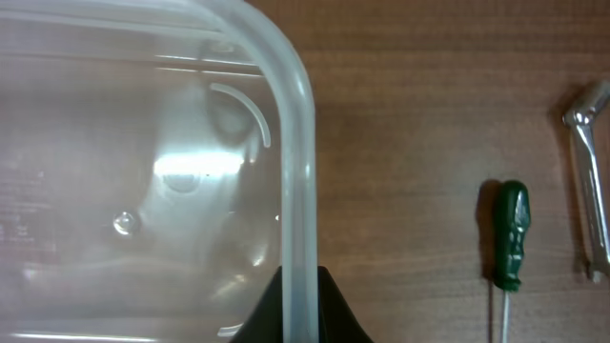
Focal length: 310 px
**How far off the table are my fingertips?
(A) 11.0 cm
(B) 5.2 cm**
(A)

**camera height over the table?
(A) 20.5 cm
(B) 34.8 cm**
(A)

